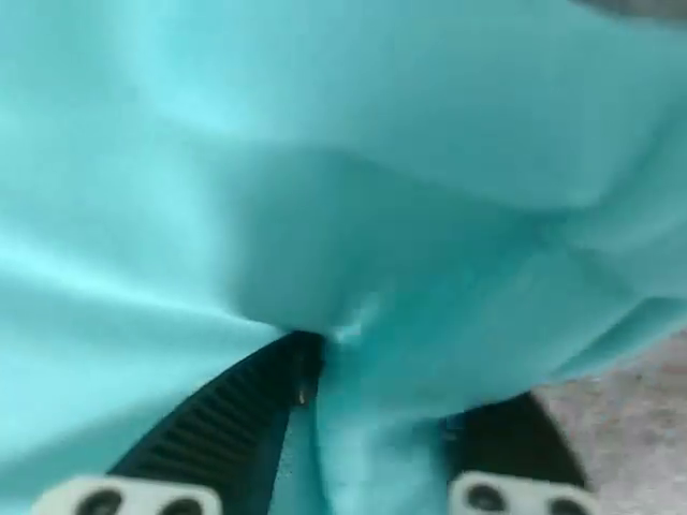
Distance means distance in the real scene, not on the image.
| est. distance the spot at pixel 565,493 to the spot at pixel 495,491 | 1.0cm |
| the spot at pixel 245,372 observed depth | 10.7cm |
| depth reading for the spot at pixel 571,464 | 8.1cm |
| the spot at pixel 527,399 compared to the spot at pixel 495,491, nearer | the spot at pixel 495,491 |
